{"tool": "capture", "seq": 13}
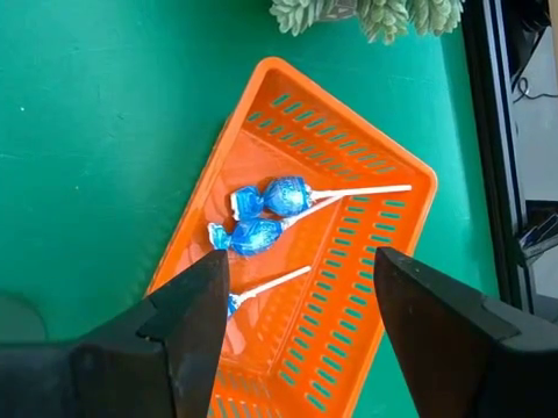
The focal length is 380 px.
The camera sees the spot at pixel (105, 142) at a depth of 7 inches.
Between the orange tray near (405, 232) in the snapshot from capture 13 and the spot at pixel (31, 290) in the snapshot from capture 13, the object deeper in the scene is the orange tray near (405, 232) in the snapshot from capture 13.
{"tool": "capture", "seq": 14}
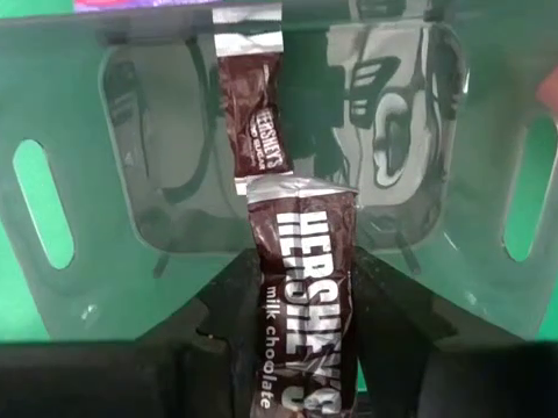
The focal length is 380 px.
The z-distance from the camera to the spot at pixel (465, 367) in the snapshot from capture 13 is 3 inches.
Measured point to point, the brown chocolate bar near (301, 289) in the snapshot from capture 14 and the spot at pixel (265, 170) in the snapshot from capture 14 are 4 inches apart.
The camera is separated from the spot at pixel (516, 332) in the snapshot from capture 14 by 6 inches.
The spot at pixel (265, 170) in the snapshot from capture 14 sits 7 inches from the camera.
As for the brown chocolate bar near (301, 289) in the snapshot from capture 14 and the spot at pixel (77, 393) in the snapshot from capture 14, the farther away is the brown chocolate bar near (301, 289) in the snapshot from capture 14.
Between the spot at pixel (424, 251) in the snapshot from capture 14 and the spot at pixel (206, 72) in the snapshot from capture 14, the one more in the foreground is the spot at pixel (206, 72) in the snapshot from capture 14.
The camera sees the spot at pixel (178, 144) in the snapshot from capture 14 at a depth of 8 inches.
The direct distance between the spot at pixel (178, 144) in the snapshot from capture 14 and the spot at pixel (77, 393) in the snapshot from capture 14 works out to 7 inches.
